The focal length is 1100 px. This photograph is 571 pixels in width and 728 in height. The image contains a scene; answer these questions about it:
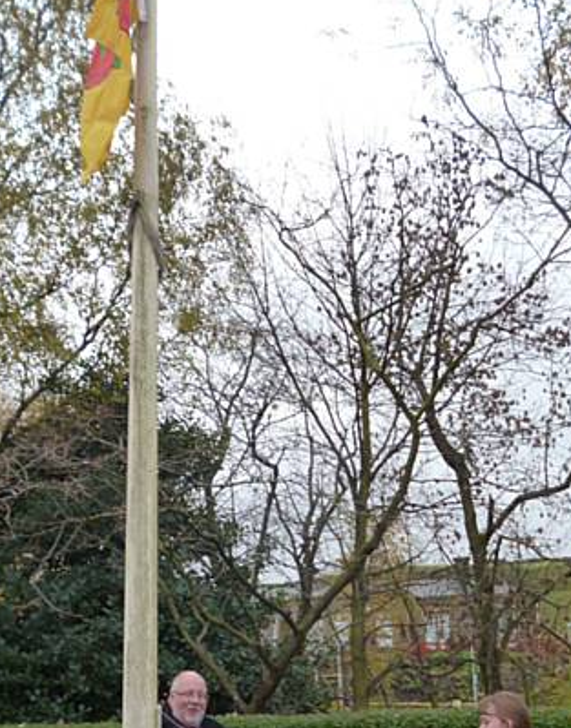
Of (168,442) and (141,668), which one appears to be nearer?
(141,668)

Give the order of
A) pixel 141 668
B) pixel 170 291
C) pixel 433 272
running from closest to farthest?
pixel 141 668, pixel 433 272, pixel 170 291

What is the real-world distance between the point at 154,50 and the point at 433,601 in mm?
7507

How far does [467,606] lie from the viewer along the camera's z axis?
10678 mm

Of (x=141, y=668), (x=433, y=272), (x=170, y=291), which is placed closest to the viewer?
(x=141, y=668)

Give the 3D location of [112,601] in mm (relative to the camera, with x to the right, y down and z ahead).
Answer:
(-2099, 2868, 13068)

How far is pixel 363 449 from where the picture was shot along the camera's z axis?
1016cm

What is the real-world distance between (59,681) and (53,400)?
3.39m

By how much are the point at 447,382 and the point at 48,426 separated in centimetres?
482

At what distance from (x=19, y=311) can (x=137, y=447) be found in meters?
8.25

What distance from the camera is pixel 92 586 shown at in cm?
1292

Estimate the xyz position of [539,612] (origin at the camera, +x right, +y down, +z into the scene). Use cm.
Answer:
(248, 242, 1061)

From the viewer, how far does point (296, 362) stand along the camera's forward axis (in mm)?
10691

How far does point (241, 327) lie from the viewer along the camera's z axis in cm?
1096

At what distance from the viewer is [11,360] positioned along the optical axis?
1267 centimetres

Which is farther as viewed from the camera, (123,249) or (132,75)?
(123,249)

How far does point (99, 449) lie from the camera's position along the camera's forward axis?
12.3 m

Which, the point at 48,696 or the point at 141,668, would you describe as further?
the point at 48,696

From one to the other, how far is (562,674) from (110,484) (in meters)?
6.22

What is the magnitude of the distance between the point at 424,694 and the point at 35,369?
5885mm

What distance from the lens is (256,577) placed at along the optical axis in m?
11.1

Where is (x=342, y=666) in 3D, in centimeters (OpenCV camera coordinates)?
(64, 343, 1221)

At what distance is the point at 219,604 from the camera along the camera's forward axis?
1211 cm
